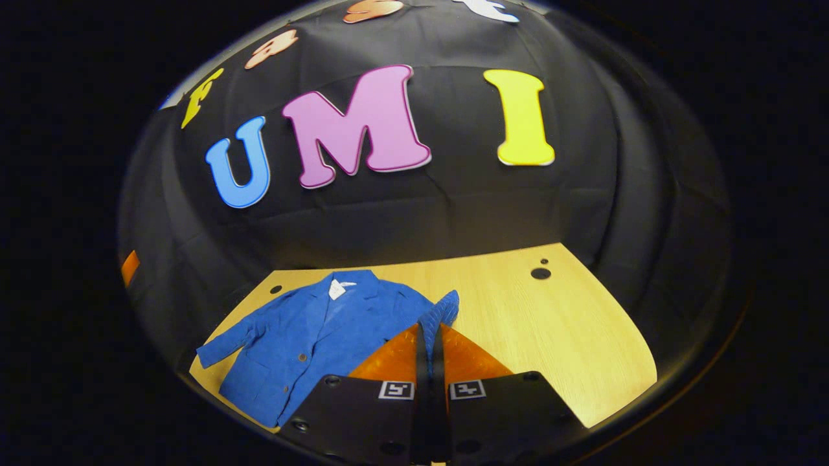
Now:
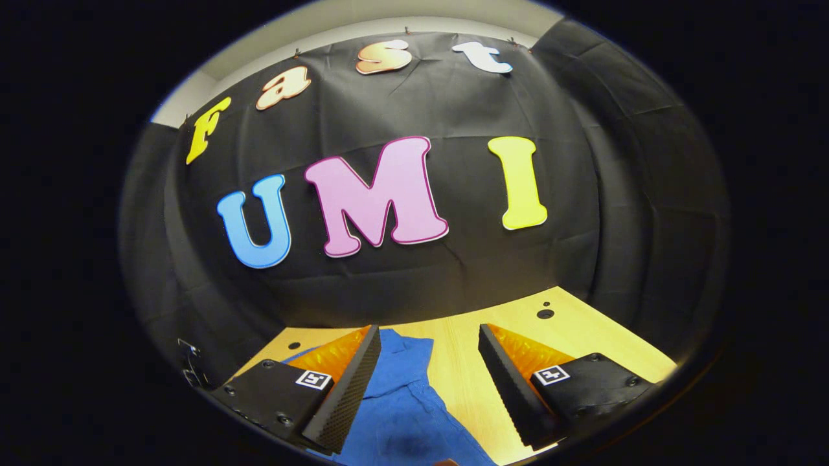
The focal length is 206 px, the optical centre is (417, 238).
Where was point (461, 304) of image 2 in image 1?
[448, 248]
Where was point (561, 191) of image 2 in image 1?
[573, 137]
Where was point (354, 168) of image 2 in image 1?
[329, 99]
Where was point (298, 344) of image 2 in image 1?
[279, 288]
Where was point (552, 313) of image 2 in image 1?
[548, 274]
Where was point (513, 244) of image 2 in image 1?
[511, 182]
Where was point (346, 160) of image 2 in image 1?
[322, 92]
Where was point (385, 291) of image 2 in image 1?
[362, 227]
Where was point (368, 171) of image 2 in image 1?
[343, 100]
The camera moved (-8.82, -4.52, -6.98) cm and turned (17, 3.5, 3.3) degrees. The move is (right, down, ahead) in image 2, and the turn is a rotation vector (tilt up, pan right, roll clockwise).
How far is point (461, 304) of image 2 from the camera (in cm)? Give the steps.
Match in image 1: (448, 248)
Lens distortion: too large to triangulate
Depth ≈ 64.2 cm
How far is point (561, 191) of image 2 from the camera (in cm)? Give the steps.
Match in image 1: (573, 137)
Lens distortion: too large to triangulate
Depth ≈ 52.3 cm
